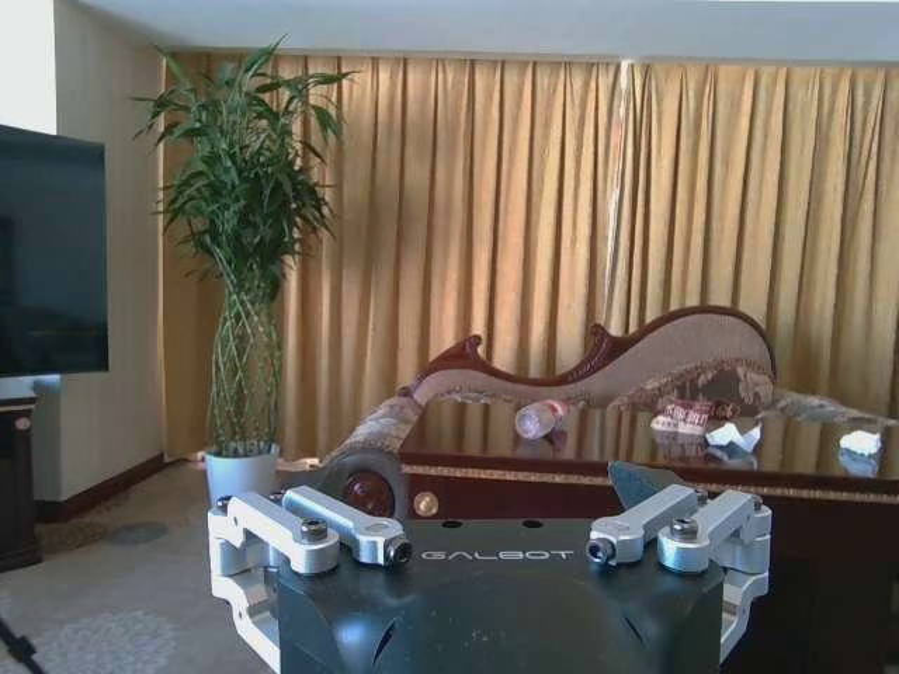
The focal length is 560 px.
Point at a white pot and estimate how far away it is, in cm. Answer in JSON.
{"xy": [229, 476], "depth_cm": 239.6}
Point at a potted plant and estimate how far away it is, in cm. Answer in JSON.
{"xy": [247, 200], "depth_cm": 230.8}
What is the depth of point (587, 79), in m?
2.955
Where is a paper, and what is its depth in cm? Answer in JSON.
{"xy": [725, 435], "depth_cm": 108.4}
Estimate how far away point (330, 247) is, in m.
3.101
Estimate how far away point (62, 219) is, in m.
2.184
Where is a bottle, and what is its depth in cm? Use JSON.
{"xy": [535, 420], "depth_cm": 104.7}
